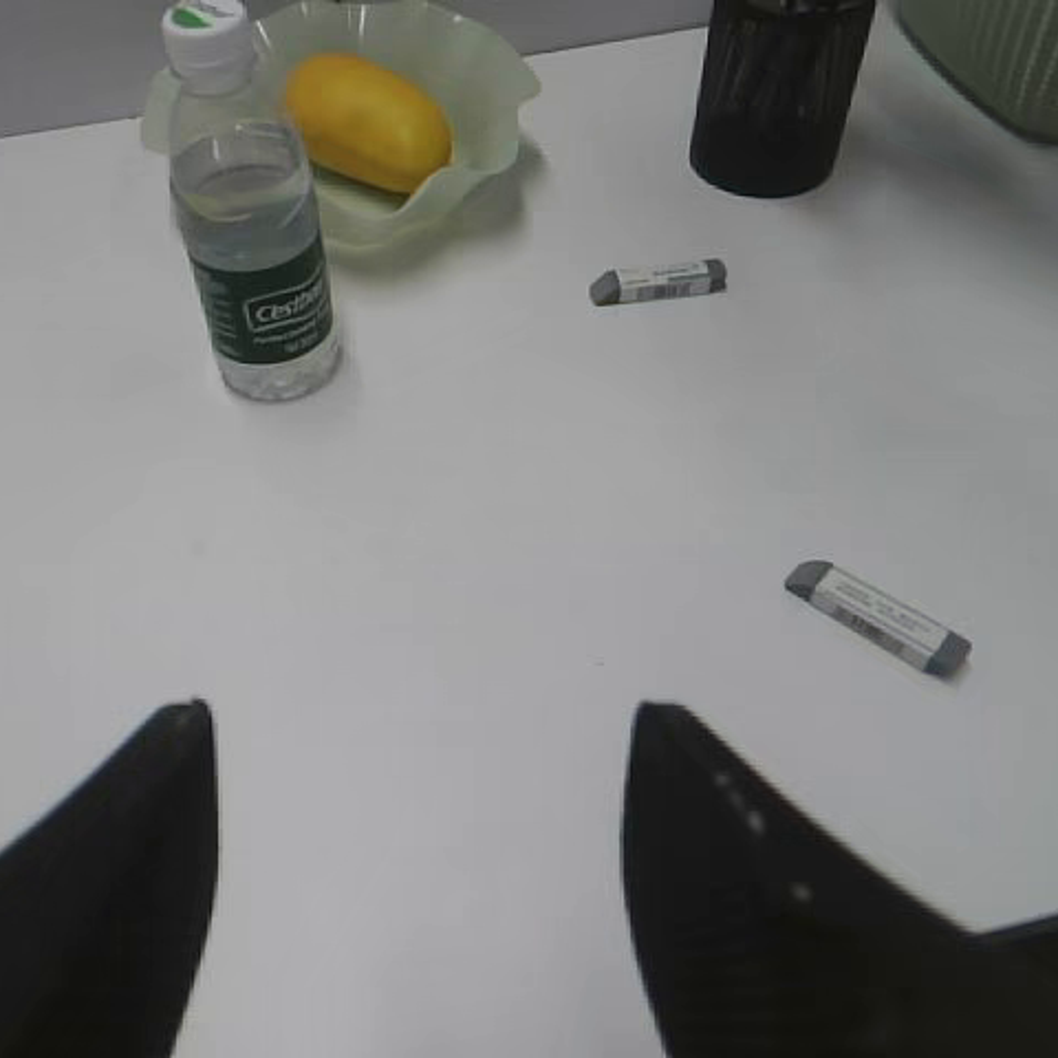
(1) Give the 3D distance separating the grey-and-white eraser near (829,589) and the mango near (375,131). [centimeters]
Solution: 33.2 cm
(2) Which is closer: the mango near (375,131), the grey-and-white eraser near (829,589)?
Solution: The grey-and-white eraser is closer.
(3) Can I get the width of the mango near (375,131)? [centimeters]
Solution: About 6.0 cm.
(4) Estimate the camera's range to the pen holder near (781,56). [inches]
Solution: I'd estimate 21.0 in.
